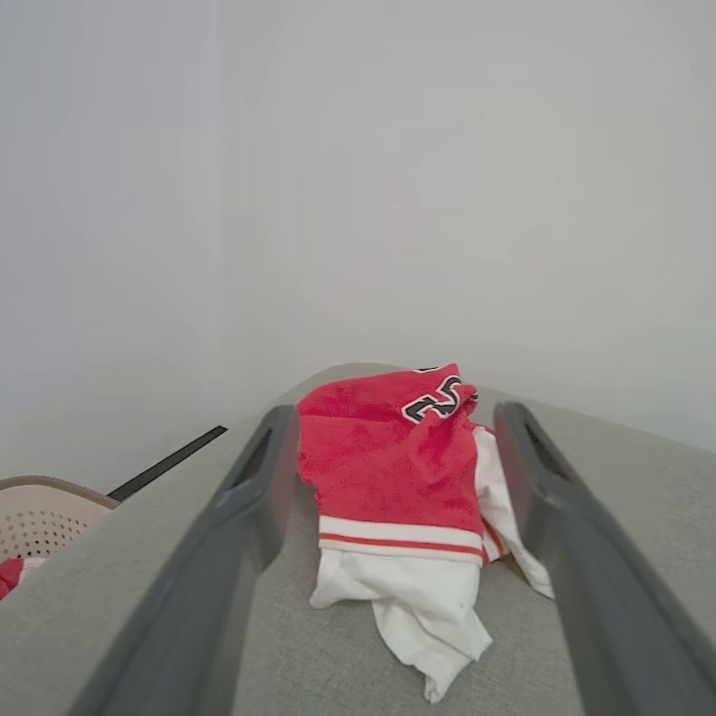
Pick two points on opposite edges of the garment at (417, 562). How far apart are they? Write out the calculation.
Physical size ~ 19.4 cm
Edge pixels: (347, 381), (460, 671)
Size in pixels = sqrt((460 - 347)**2 + (671 - 381)**2) = 311 px
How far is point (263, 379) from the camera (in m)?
0.856
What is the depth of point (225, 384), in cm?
89.3
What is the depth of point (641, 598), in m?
0.061
